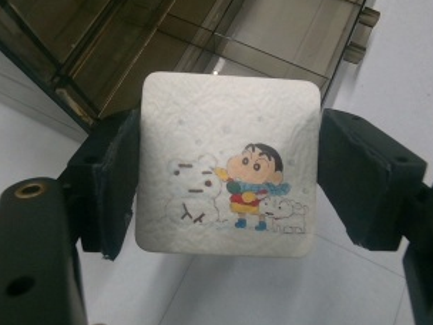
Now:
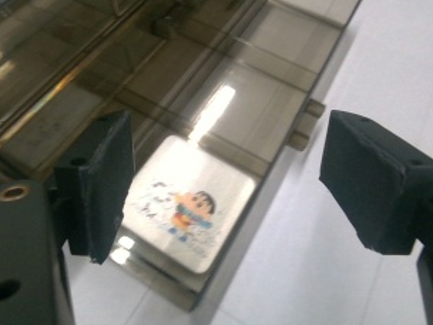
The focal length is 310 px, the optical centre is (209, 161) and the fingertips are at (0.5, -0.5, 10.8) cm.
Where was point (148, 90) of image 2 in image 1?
[188, 13]
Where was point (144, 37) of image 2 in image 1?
out of view
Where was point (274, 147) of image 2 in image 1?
[324, 64]
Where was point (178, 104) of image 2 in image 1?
[223, 25]
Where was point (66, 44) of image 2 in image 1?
out of view
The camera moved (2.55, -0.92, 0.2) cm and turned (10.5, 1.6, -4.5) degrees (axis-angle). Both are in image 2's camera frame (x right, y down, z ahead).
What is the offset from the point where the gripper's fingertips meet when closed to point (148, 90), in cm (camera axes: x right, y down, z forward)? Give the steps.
Match in image 1: (188, 13)
Lens distortion: small
Without the rotation = (188, 13) rotated by (-10.5, -1.6, 4.5) degrees = (190, 76)
Disparity in x = 190 - 148 = 42 px
Pixels from centre = 190 - 209 = -19 px
Depth = (focal length * move right - pixels from centre * move ahead) / disparity = (310 * 2.55 - (-19) * 0.2) / 42 = (790.5 - (-3.8)) / 42 = 794.3 / 42 = 18.9 cm
Right of the camera = (x - centre x) * depth / focal length = (148 - 209) * 18.9 / 310 = -3.7 cm
Down from the camera = (y - centre y) * depth / focal length = (90 - 161) * 18.9 / 310 = -4.3 cm
Offset = (right, down, depth) - fingertips = (-3.7, -4.3, 18.9) - (0.5, -0.5, 10.8) = (-4.2, -3.8, 8.1) cm
Is that point where the fingertips would close? no
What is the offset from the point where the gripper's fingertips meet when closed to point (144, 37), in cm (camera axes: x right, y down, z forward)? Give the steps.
Match in image 1: out of view, so can't triangulate
Estimated depth: about 15.2 cm
Right of the camera = (x - centre x) * depth / focal length = (144 - 209) * 15.2 / 310 = -3.2 cm
Down from the camera = (y - centre y) * depth / focal length = (37 - 161) * 15.2 / 310 = -6.1 cm
Offset = (right, down, depth) - fingertips = (-3.2, -6.1, 15.2) - (0.5, -0.5, 10.8) = (-3.7, -5.6, 4.4) cm
Is that point where the fingertips would close? no
